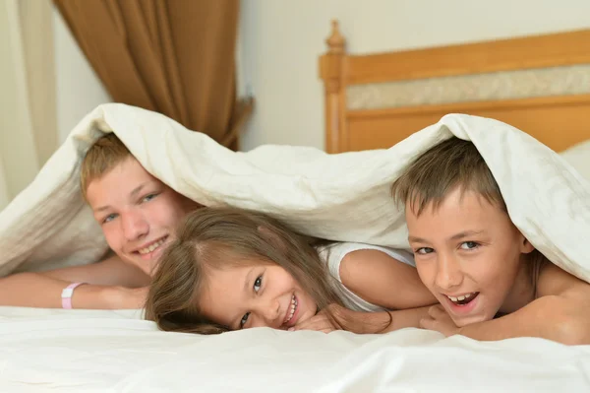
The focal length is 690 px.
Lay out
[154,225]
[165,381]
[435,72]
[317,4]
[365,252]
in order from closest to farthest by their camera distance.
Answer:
[165,381]
[365,252]
[154,225]
[435,72]
[317,4]

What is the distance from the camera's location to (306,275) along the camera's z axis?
122 centimetres

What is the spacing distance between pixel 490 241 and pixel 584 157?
628 millimetres

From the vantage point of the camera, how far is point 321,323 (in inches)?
45.6

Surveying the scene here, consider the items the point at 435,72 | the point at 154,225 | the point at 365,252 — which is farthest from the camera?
the point at 435,72

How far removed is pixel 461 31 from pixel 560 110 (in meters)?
0.45

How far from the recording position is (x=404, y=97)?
239cm

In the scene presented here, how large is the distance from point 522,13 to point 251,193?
1278 millimetres

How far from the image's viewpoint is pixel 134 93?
8.53ft

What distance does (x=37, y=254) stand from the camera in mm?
1653

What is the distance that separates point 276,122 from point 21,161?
108 centimetres

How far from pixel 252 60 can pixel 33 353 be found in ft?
7.26

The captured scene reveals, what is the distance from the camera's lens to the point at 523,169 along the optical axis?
0.97 meters

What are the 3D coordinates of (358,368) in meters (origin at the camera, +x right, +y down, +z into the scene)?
(0.06, 0.17, 0.70)

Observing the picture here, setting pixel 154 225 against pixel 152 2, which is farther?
pixel 152 2

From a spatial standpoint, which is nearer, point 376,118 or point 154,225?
point 154,225

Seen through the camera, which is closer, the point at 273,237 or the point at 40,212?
the point at 273,237

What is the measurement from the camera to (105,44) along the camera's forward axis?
2527 mm

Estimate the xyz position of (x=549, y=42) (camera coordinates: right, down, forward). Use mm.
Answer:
(746, -450, 2037)

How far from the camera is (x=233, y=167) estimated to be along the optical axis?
137 centimetres

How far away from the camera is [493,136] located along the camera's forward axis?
1.00 meters

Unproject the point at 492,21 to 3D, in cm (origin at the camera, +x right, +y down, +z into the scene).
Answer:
(63, -56, 221)

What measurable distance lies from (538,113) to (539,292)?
115 centimetres
